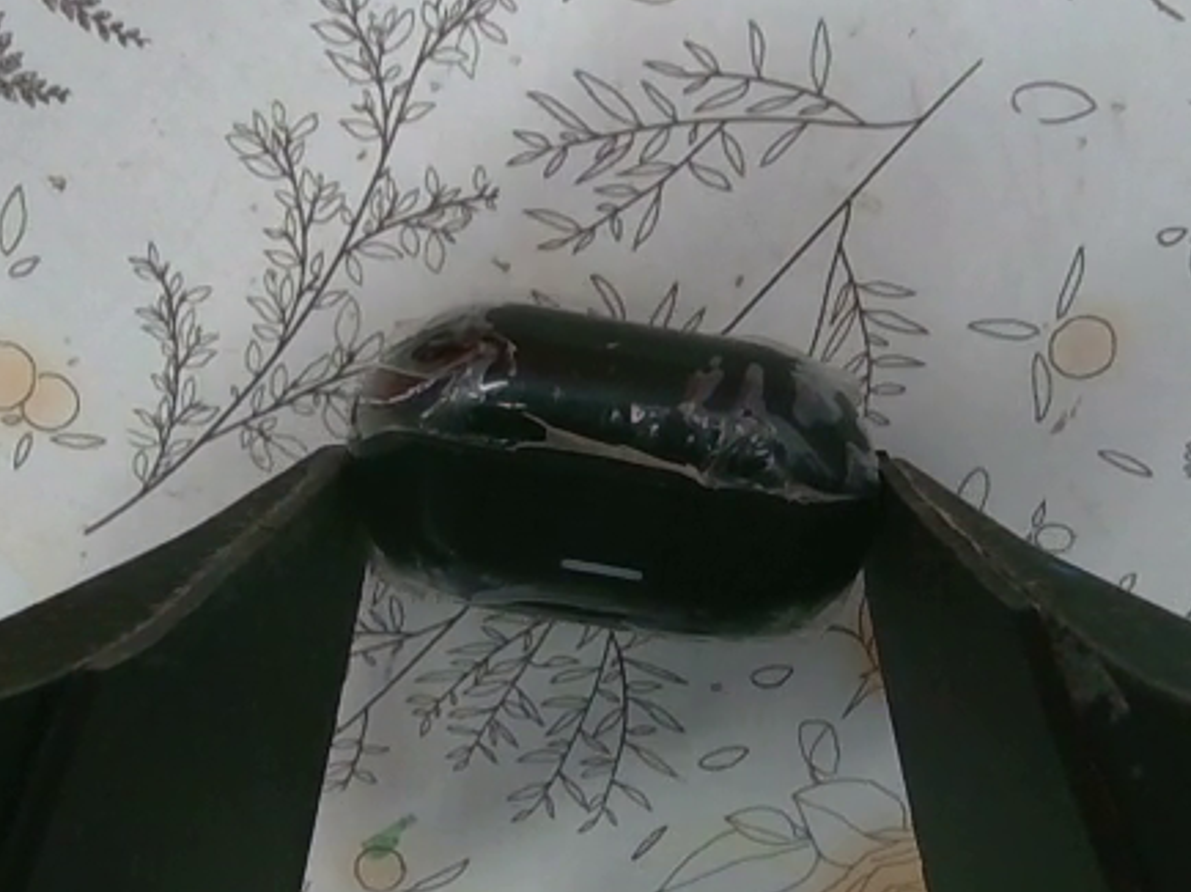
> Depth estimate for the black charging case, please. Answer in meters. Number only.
0.124
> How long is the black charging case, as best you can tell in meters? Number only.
0.063
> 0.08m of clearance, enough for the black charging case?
yes
